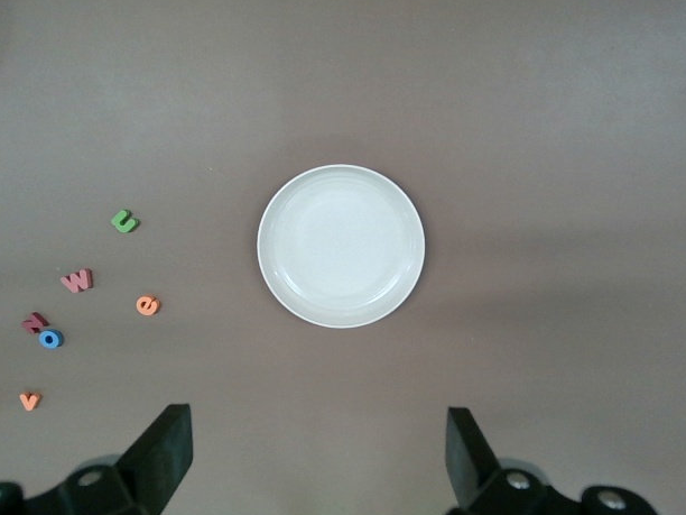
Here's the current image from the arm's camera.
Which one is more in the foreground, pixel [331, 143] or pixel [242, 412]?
That's pixel [331, 143].
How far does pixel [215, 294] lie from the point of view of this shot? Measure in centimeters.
Pixel [215, 294] sits about 56.0 centimetres away.
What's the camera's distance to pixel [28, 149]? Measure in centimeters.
Roughly 52.4 centimetres.
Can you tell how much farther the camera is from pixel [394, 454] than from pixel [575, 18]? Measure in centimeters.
About 13.5 centimetres further away.
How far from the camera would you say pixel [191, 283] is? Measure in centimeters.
Roughly 55.7 centimetres from the viewpoint.
